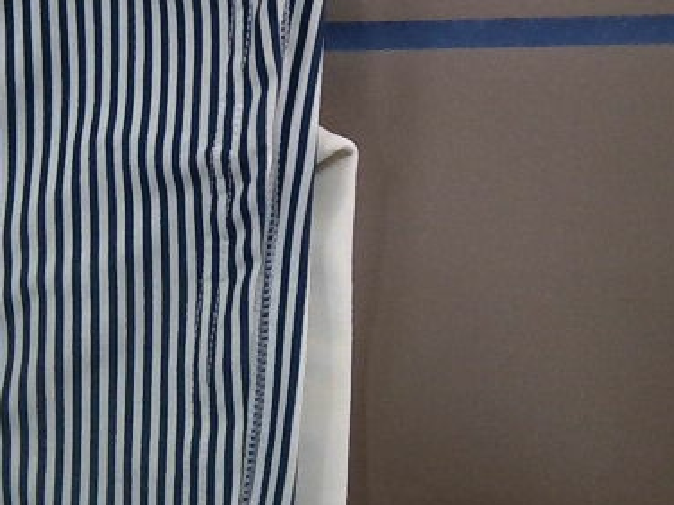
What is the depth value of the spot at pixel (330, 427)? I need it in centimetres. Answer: 29.5 centimetres
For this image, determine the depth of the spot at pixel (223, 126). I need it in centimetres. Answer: 28.1 centimetres
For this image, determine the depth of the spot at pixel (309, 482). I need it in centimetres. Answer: 29.3 centimetres
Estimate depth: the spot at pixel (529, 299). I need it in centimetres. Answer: 29.8 centimetres
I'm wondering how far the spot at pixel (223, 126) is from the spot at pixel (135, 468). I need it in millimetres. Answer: 127 millimetres
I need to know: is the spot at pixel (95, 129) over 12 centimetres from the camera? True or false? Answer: true
